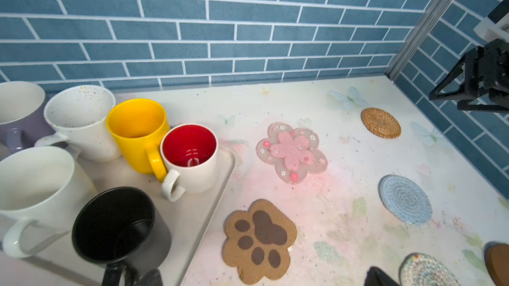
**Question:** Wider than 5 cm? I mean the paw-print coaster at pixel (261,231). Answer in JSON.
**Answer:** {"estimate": true}

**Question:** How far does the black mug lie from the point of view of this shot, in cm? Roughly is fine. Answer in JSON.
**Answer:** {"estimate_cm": 30}

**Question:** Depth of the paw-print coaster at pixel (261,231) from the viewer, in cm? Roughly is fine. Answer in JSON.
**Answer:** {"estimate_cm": 34}

